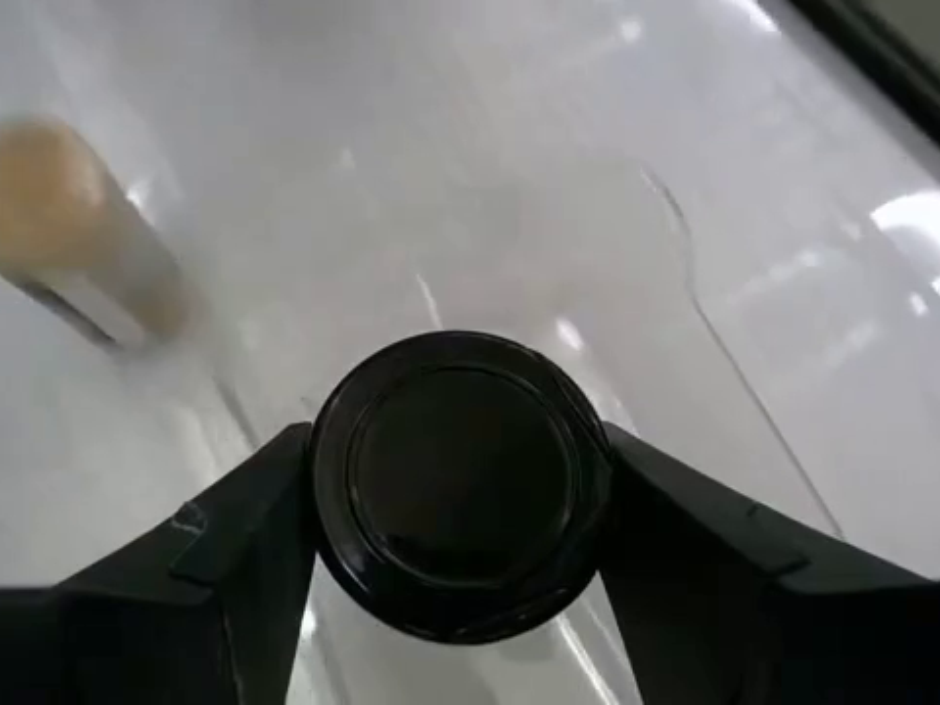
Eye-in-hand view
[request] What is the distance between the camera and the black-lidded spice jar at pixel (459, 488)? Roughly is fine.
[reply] Roughly 9 centimetres from the viewpoint.
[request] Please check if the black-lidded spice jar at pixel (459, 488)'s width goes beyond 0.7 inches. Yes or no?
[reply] yes
